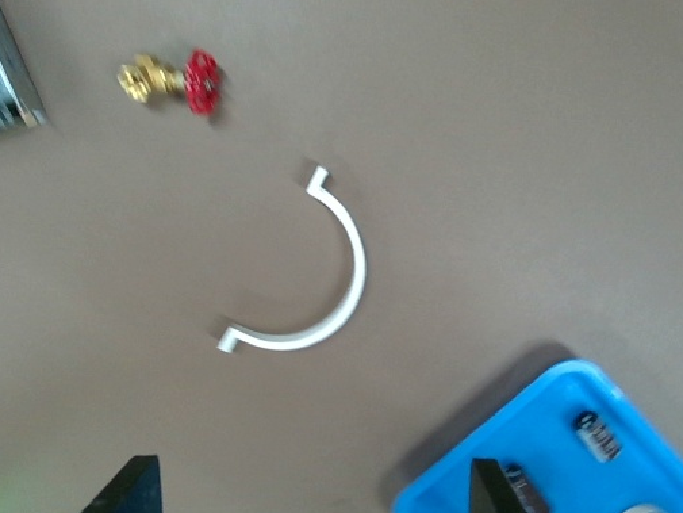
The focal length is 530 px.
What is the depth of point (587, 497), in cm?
58.6
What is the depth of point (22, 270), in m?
0.503
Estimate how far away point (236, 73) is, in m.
0.465
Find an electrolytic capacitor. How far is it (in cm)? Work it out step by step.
Location: (591, 429)
Opposite edges: (580, 414), (613, 458)
Apparent size = sqrt((613 - 580)**2 + (458 - 414)**2) = 55 px
Real size ~ 5.8 cm
Depth = focal length * real size / apparent size = 530 * 5.8 / 55 = 55.9 cm
